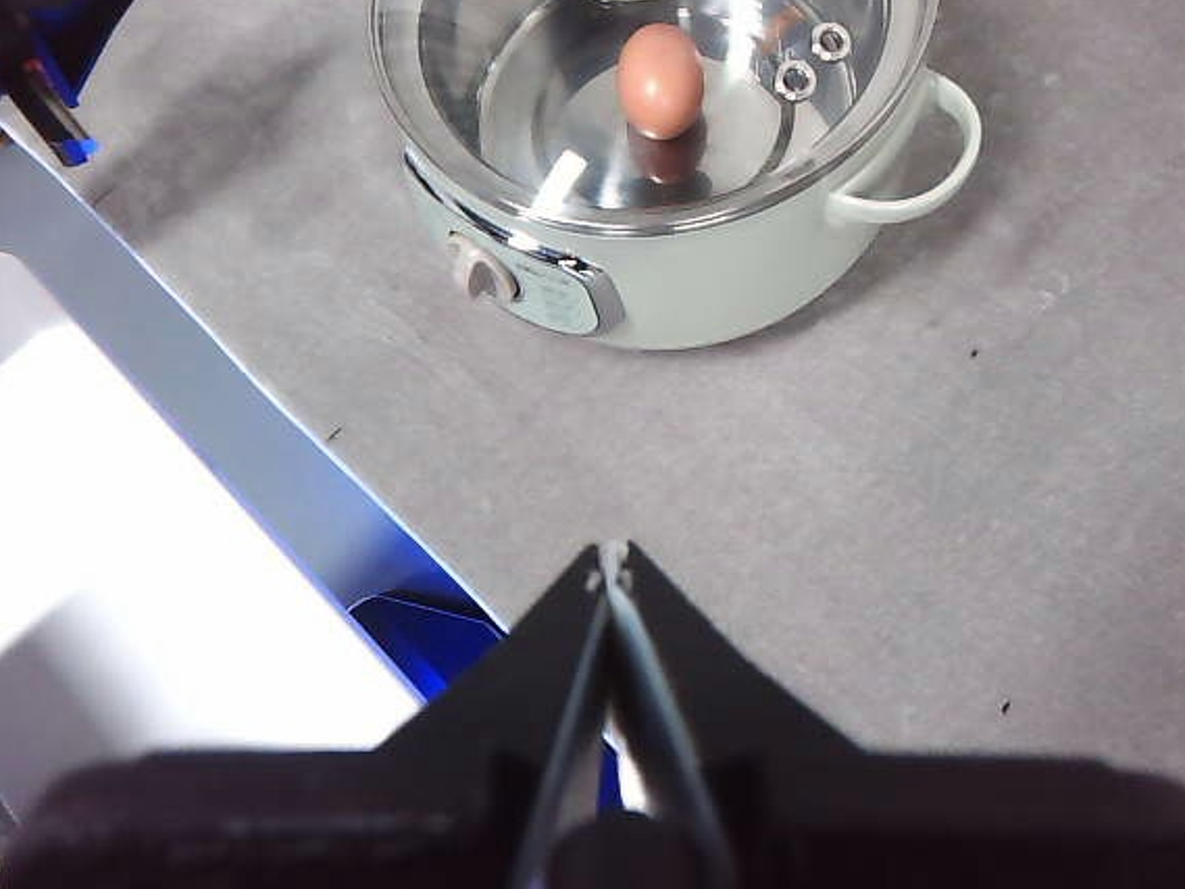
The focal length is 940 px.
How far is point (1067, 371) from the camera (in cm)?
45.8
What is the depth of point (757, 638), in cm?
43.4
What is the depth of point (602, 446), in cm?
47.5
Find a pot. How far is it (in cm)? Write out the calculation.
Pixel: (721, 273)
Edges: (396, 120), (981, 120)
Apparent size = 981 - 396 = 585 px
Physical size: about 23.7 cm
Distance from the camera = focal length * physical size / apparent size = 940 * 23.7 / 585 = 38.1 cm
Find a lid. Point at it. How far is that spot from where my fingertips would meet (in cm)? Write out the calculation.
Where the fingertips would meet: at (611, 567), depth: about 13.4 cm
Lid: at (846, 15), depth: about 43.1 cm
Forward = object depth - fingertip depth = 43.1 - 13.4 = 29.7 cm
Right of the fingertips: about 10.7 cm
Down from the fingertips: about -19.6 cm
Distance = sqrt(forward^2 + right^2 + down^2) = sqrt(29.7^2 + 10.7^2 + (-19.6)^2) = 37.2 cm
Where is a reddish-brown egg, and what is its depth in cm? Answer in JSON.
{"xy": [659, 78], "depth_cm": 43.7}
